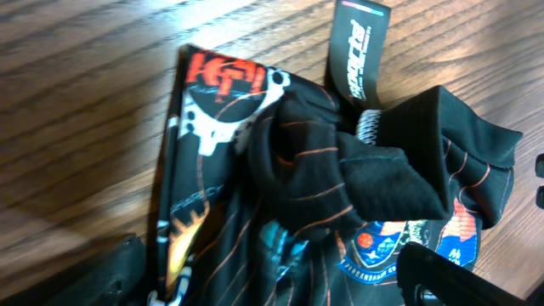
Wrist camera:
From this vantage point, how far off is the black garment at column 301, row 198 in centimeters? 8.4
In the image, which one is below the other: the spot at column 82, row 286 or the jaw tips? the spot at column 82, row 286
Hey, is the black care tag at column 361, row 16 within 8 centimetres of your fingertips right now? nope
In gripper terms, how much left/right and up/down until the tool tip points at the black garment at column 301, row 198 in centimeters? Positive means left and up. (-1.0, 2.3)
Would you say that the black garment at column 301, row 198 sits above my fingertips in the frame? yep
